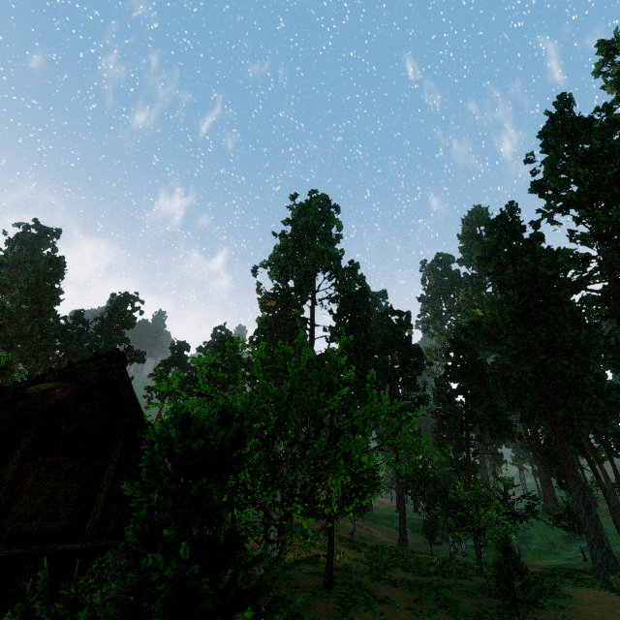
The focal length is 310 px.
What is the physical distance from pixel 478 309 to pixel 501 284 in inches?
1261

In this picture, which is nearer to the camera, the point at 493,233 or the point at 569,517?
the point at 569,517

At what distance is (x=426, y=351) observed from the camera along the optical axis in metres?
70.5

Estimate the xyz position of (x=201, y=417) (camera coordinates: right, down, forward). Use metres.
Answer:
(-1.14, 1.13, 3.29)

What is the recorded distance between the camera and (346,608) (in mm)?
14656

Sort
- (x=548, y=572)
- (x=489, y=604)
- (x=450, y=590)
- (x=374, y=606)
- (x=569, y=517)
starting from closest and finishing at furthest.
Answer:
(x=374, y=606) → (x=489, y=604) → (x=450, y=590) → (x=548, y=572) → (x=569, y=517)

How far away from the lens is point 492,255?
3922 cm

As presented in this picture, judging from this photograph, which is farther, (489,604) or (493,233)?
(493,233)

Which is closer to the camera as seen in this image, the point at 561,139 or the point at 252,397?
the point at 252,397

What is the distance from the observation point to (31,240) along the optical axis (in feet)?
203

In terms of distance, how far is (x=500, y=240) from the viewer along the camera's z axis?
38.5 m

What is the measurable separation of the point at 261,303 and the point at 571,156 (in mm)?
43609

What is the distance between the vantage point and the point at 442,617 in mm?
14906

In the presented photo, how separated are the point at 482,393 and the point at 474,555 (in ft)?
63.0

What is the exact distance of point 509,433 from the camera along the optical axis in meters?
33.8

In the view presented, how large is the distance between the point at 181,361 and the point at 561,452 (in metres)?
57.3

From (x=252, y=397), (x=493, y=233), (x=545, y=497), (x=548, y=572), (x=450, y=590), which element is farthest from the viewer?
(x=545, y=497)

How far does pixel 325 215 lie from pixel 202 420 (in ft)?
170

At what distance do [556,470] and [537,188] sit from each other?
42.7m

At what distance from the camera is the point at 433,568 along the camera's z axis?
23.7 meters

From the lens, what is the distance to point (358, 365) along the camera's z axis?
38719mm

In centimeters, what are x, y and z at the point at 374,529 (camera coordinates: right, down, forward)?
(850, 2895, 4091)

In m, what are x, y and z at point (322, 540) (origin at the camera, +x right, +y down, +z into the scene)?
(1.12, 21.34, 28.75)
